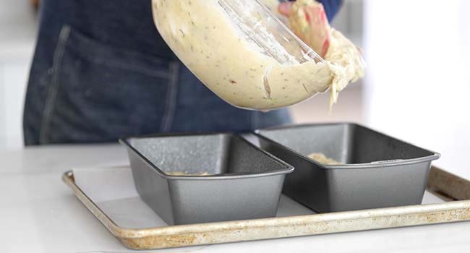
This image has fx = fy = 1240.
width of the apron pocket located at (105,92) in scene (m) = 0.18
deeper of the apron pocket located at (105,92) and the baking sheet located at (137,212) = apron pocket
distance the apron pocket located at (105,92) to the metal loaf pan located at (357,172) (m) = 0.60
